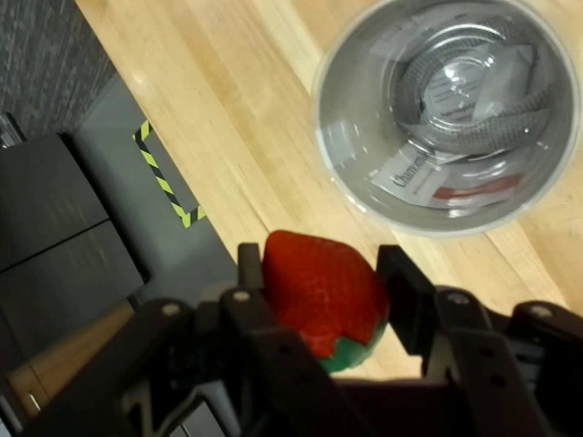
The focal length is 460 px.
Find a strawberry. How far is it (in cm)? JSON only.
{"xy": [320, 295], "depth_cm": 14.2}
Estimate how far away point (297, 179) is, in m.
0.381
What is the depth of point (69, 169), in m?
2.491
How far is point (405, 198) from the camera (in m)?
0.216
